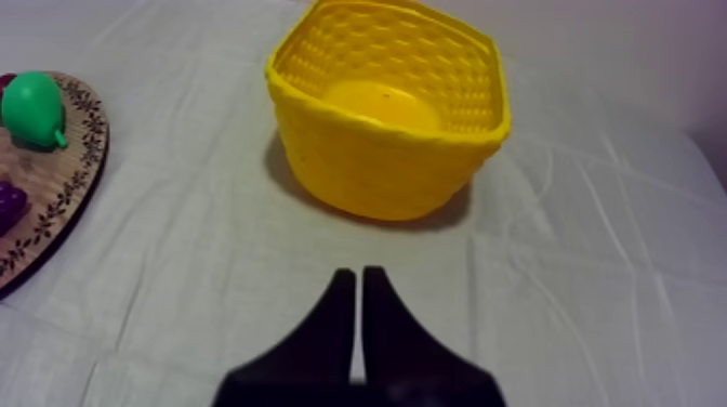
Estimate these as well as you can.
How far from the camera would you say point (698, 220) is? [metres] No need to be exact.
0.47 metres
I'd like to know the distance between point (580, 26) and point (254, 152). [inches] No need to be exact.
22 inches
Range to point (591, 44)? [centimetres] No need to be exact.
60 centimetres
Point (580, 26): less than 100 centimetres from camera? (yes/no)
yes
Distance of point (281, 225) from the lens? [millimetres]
317 millimetres
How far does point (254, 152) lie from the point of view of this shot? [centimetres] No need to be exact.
36 centimetres
